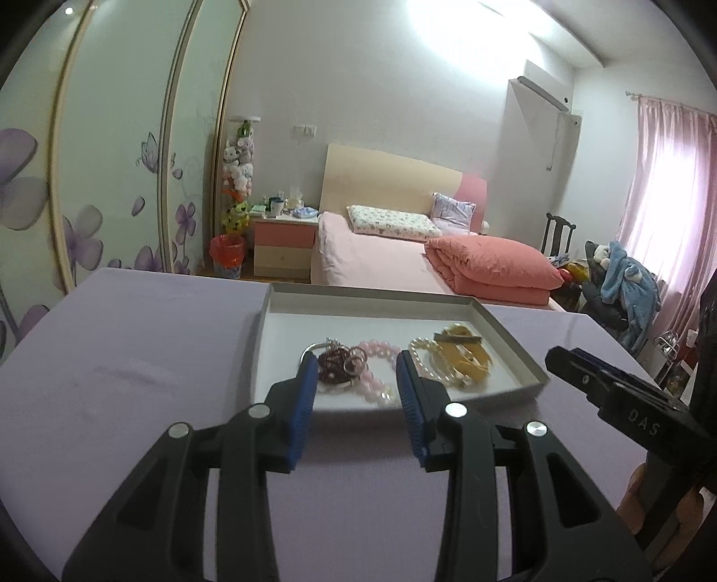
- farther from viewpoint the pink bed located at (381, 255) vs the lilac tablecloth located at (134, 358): pink bed
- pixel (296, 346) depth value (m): 0.30
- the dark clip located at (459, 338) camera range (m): 0.31
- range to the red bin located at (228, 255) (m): 1.73
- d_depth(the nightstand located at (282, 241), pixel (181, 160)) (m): 0.67
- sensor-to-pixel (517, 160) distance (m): 2.18
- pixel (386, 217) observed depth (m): 1.93
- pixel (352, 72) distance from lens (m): 1.65
